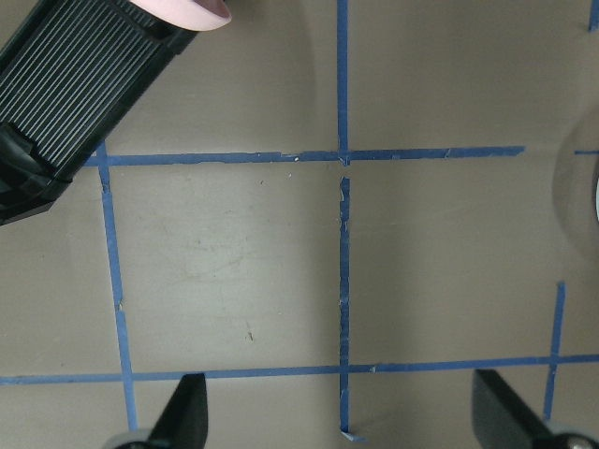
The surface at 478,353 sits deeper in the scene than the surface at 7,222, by 117mm.
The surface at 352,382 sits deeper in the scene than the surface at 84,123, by 83mm.
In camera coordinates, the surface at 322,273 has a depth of 459mm.
